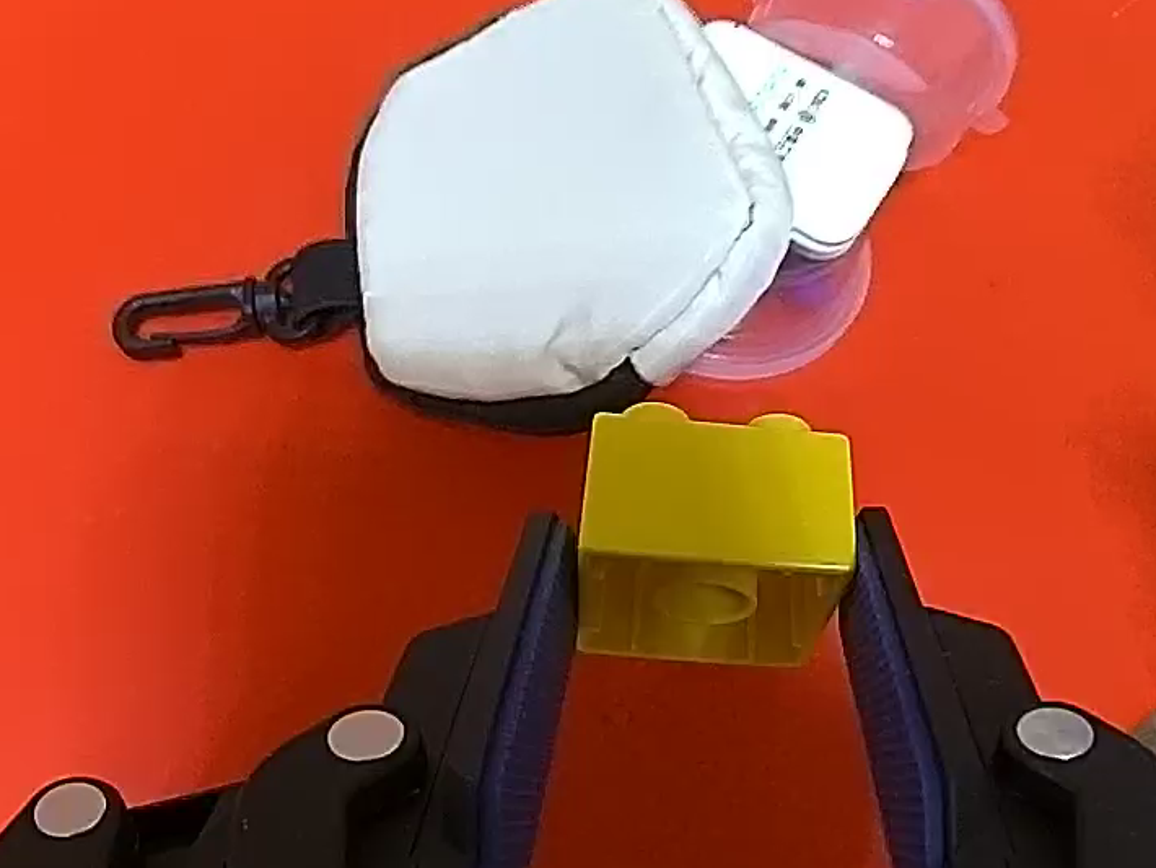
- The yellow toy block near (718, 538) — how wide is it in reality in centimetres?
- About 3.1 cm
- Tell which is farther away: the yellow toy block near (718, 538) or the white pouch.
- The white pouch
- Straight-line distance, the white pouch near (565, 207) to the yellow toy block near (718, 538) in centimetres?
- About 6.9 cm
